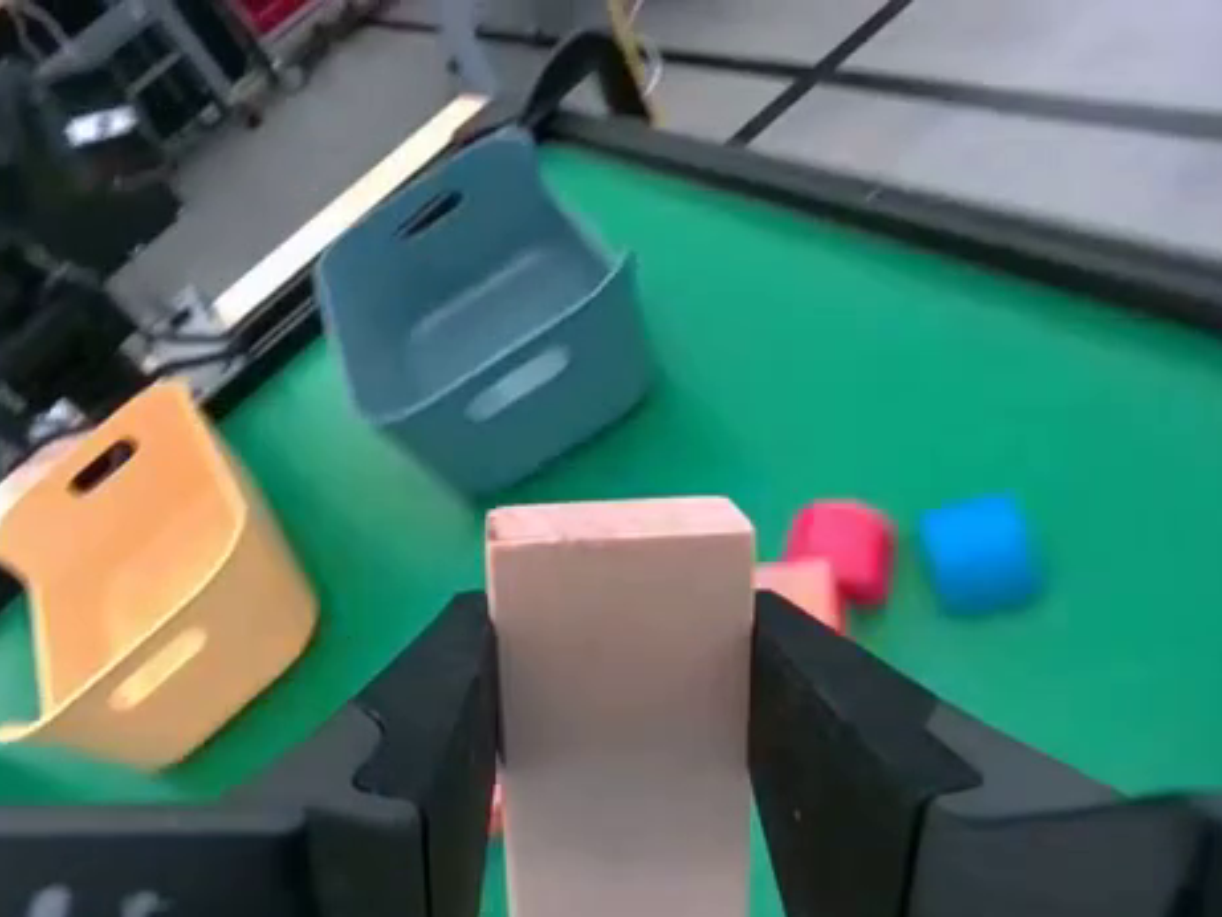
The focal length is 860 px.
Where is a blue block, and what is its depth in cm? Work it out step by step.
Location: (979, 555)
Edges: (963, 501), (994, 611)
Span in the image = √((994 - 963)² + (611 - 501)²) = 114 px
Actual span ≈ 3.7 cm
Distance = focal length × actual span / span in the image = 860 × 3.7 / 114 = 27.9 cm
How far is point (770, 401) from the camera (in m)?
0.384
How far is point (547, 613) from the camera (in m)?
0.094
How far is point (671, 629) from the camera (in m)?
0.093
